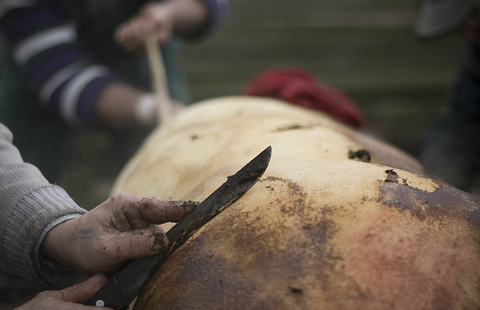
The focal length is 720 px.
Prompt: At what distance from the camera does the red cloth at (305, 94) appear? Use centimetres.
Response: 137.6 centimetres

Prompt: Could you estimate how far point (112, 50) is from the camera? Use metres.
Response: 1.792 metres

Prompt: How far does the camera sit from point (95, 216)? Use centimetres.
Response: 79.3 centimetres

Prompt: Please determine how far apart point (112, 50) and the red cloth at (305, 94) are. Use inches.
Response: 24.6 inches

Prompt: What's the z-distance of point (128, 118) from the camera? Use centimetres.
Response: 165.5 centimetres

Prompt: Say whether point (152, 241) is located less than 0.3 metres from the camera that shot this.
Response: No

